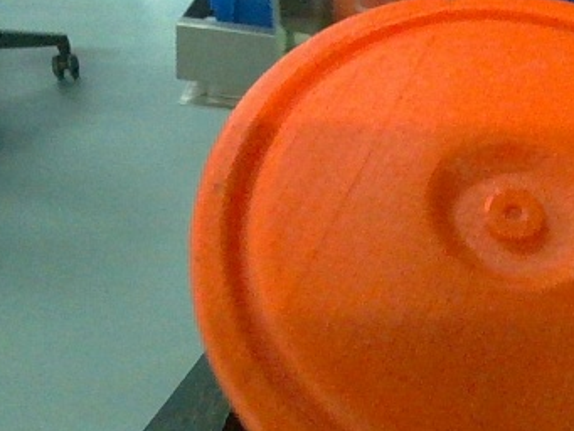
1. What's the range from the camera to point (337, 265)?
(1) 8.9 cm
(2) 6.1 cm
2
2. Point (283, 345) — depth?
(1) 3.3 cm
(2) 1.7 cm
(3) 6.3 cm
(4) 12.1 cm
3
3. What's the distance to the orange cap @ (520, 278) from the camera position?
(1) 9.9 cm
(2) 5.9 cm
(3) 16.6 cm
(4) 3.5 cm
2
4. Depth to point (386, 123), please.
(1) 3.8 cm
(2) 2.4 cm
(3) 1.5 cm
(4) 6.1 cm
4
5. how far away is point (342, 118) from the camera in this shot
(1) 24.7 cm
(2) 12.4 cm
(3) 6.2 cm
3
6. please estimate depth for point (369, 138)
(1) 3.9 cm
(2) 6.1 cm
(3) 9.5 cm
(4) 2.5 cm
2
7. Q: distance between the orange cap @ (520, 278) and point (369, 138)?
(1) 3.4 cm
(2) 1.8 cm
2
